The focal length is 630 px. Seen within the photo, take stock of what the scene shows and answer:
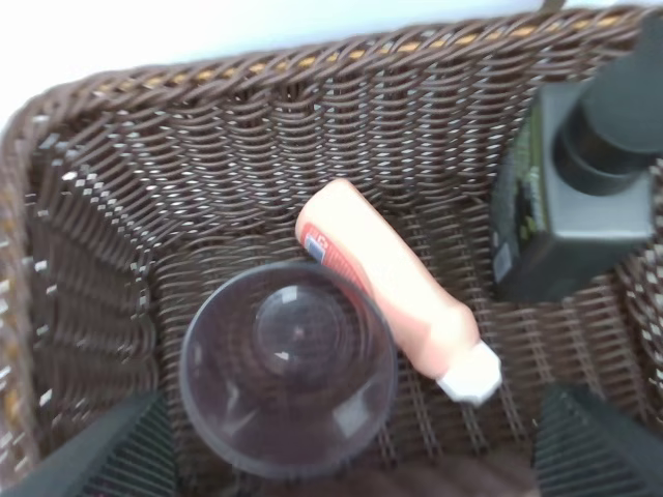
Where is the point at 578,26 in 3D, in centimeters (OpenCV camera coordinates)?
(11.6, -10.1, 29.6)

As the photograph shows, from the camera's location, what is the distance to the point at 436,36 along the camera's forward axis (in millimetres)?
301

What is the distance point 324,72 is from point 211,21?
8.4cm

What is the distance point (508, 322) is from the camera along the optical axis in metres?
0.363

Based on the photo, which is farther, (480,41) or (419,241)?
(419,241)

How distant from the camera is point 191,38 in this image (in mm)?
347

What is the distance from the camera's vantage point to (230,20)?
338 mm

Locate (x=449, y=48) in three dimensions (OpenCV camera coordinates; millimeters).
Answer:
(56, -92, 299)

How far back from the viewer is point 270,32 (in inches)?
13.72

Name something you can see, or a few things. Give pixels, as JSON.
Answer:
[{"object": "white cap", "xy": [471, 375]}, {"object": "dark green pump bottle", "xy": [575, 198]}, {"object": "translucent mauve plastic cup", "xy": [288, 367]}]

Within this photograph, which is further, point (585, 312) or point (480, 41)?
point (585, 312)

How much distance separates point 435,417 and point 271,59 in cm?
20.4

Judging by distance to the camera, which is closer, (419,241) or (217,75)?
(217,75)

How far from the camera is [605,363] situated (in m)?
0.352

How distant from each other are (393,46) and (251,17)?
0.086 meters

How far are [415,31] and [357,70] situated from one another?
0.112 ft

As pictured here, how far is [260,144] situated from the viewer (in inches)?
13.12

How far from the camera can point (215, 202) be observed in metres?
0.365
